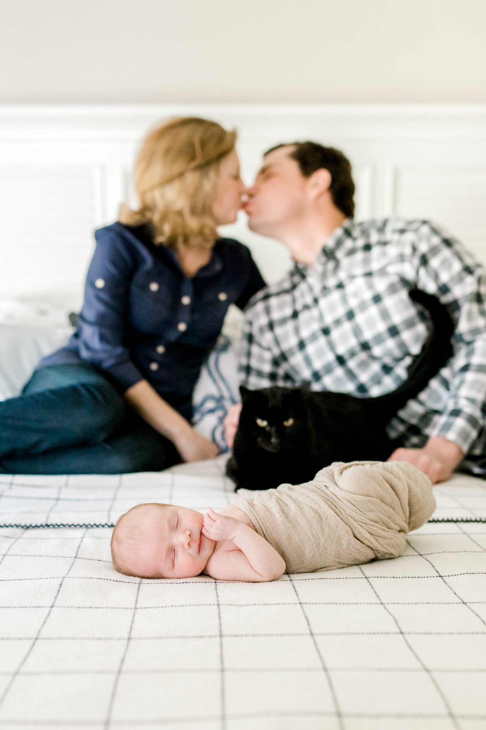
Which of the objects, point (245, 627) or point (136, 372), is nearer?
point (245, 627)

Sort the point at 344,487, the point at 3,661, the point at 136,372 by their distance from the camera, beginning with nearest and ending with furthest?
the point at 3,661
the point at 344,487
the point at 136,372

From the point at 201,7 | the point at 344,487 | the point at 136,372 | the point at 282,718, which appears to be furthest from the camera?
the point at 201,7

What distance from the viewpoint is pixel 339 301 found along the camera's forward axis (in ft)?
5.18

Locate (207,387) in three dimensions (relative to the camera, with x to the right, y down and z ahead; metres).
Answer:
(-0.11, 0.07, 1.63)

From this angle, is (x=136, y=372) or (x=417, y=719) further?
(x=136, y=372)

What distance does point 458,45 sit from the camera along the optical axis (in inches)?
74.7

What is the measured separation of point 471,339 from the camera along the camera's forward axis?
1363 millimetres

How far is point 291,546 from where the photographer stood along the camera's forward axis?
778 mm

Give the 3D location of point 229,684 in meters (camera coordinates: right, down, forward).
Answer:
(-0.01, 0.31, 0.52)

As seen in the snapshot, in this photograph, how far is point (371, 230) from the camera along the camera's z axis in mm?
1592

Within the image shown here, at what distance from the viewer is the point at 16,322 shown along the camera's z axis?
5.50 ft

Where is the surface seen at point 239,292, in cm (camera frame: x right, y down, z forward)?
(-1, -23, 169)

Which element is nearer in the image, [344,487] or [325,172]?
[344,487]

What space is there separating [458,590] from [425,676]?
0.72 ft

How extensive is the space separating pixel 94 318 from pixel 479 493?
1.06 metres

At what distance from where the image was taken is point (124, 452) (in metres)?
1.31

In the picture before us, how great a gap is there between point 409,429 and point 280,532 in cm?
81

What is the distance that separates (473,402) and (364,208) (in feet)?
3.36

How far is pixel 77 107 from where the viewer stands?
191cm

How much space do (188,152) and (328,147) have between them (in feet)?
1.71

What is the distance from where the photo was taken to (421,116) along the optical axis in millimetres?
1968

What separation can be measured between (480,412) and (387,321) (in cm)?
34
